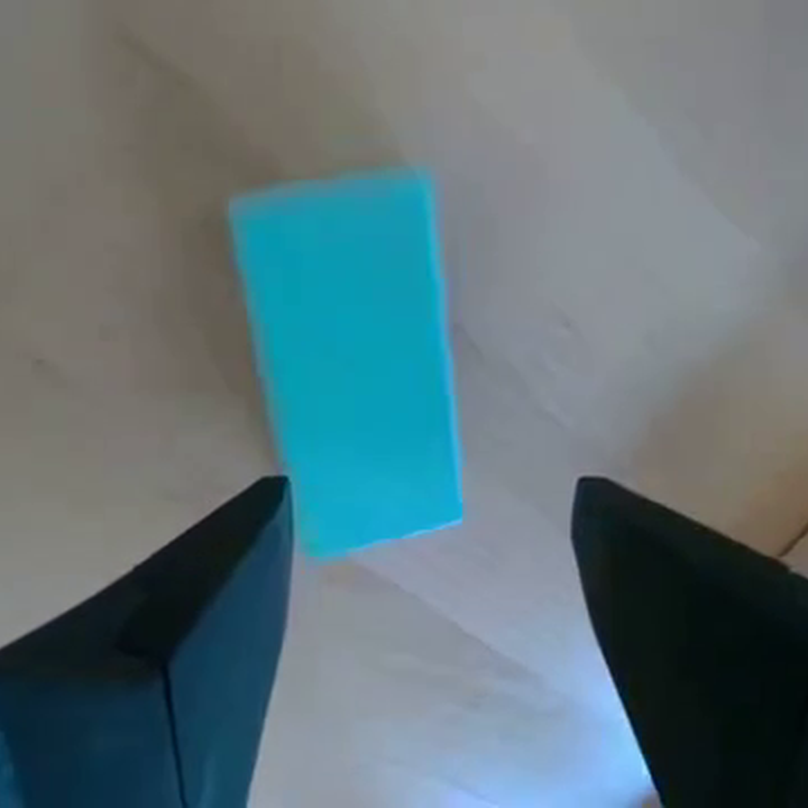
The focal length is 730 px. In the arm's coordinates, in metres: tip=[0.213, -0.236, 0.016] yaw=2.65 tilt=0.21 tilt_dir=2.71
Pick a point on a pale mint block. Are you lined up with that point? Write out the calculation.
Pale mint block: pixel (344, 357)
Spot straight below the gripper: (382, 464)
Error right in the image: about -0.006 m
Error up in the image: about 0.020 m
Image right, in the arm's axes = (cos(yaw), sin(yaw)) = (cos(2.65), sin(2.65)) = (-0.882, 0.472)
Image up, in the arm's axes = (-sin(yaw), cos(yaw)) = (-0.472, -0.882)
Move = error right * image right + error up * image up = -0.006 * (-0.882, 0.472) + 0.020 * (-0.472, -0.882) = (-0.004, -0.020) m
Goal = tip + move = (0.213, -0.236) + (-0.004, -0.020) = (0.209, -0.256) m
Distance to move = sqrt((-0.004)^2 + (-0.020)^2) = 0.02040 m
Lined up (within 0.02 m)? 0.02040 >= 0.02, so no
